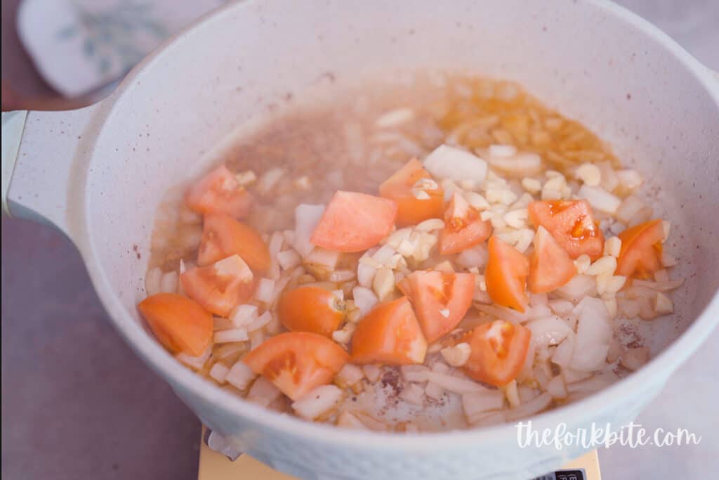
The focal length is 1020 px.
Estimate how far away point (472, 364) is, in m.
0.38
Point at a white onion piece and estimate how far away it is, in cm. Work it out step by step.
Pixel: (592, 335)
Edge pixels: (588, 370), (595, 298)
Size in pixels = √((595 − 588)² + (370 − 298)²) = 72 px
True size ≈ 2.8 cm
Depth = focal length × true size / size in pixels = 1020 × 2.8 / 72 = 39.7 cm
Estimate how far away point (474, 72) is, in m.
0.48
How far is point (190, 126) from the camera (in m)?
0.45
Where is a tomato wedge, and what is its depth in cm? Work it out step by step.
Pixel: (297, 361)
Edge pixels: (242, 360), (349, 359)
Size in pixels = √((349 − 242)² + (360 − 359)²) = 107 px
True size ≈ 3.9 cm
Depth = focal length × true size / size in pixels = 1020 × 3.9 / 107 = 37.2 cm
